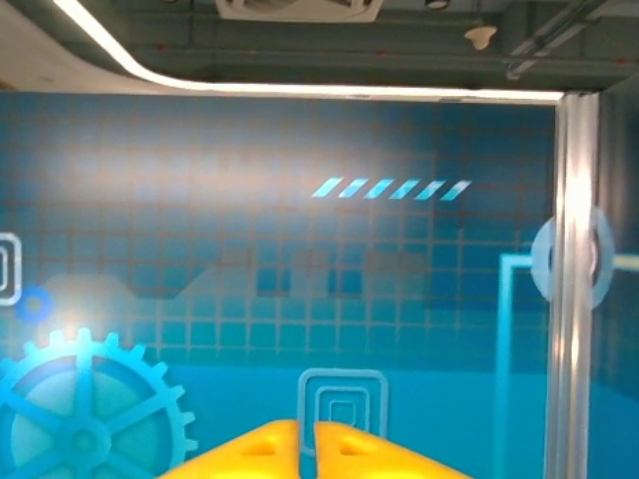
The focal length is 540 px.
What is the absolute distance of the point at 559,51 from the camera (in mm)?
3187

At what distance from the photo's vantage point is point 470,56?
121.07 inches

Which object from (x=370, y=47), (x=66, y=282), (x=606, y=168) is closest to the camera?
(x=606, y=168)

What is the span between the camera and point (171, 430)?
66.9 centimetres

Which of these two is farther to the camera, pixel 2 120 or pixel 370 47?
pixel 370 47

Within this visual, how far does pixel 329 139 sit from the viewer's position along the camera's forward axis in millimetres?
670

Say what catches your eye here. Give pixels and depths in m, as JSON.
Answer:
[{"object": "back wall", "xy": [83, 330], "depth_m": 0.663}]

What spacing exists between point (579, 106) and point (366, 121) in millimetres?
253

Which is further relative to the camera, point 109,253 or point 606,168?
point 109,253

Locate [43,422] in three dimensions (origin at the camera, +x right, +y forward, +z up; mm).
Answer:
(-350, 662, -232)

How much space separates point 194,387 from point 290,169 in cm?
29.9

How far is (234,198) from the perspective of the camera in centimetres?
66.7

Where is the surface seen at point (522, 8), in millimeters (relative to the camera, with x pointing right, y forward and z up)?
(1149, 3086, 1306)

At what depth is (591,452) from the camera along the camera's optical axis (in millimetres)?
636

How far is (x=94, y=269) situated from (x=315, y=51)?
8.505 ft

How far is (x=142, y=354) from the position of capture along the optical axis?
66.6 centimetres

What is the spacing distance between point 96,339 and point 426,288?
16.49 inches

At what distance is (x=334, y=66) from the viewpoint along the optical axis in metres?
3.018
